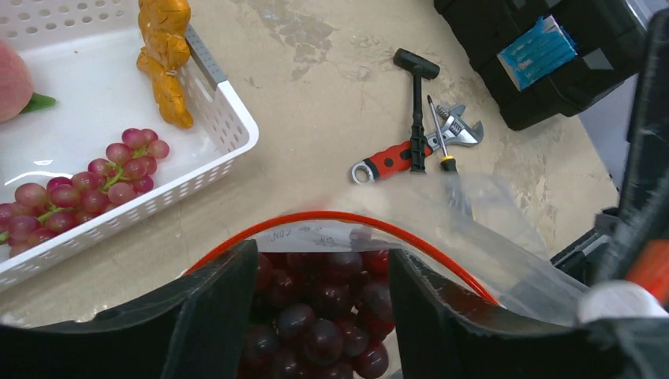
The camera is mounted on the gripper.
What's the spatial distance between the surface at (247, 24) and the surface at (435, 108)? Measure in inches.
11 in

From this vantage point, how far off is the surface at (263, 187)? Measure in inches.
15 in

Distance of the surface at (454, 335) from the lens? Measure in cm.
7 cm

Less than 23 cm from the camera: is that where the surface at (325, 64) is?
no

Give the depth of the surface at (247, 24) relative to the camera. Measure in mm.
427 mm

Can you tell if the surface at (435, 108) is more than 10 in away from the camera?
yes

